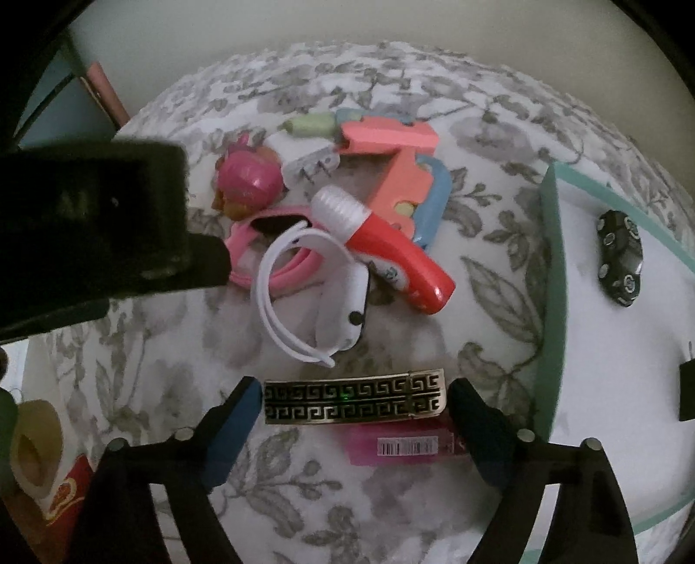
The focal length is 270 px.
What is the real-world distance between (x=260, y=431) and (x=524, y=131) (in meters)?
0.296

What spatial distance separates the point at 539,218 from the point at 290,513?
0.233 m

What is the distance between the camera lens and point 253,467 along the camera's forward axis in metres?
0.113

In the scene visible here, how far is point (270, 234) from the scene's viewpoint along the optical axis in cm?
15.8

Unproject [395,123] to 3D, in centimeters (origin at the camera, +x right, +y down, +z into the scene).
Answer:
(2.9, -12.4, 14.9)

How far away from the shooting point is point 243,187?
12.6 cm

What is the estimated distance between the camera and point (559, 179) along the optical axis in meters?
0.128

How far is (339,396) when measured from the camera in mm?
106

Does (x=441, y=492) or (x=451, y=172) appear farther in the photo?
(x=451, y=172)

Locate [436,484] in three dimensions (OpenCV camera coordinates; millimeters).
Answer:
(40, 84, 102)

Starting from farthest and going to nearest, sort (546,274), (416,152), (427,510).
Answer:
(416,152), (546,274), (427,510)

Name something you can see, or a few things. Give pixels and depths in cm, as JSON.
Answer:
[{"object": "white watch", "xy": [343, 304], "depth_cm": 11.0}]

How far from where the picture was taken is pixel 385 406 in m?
0.103

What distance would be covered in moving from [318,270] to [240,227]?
56 millimetres

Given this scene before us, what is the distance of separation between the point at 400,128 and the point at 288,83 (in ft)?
0.739

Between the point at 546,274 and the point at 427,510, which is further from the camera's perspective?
the point at 546,274

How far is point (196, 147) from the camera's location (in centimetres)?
21.5

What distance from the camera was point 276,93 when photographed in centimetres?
21.5
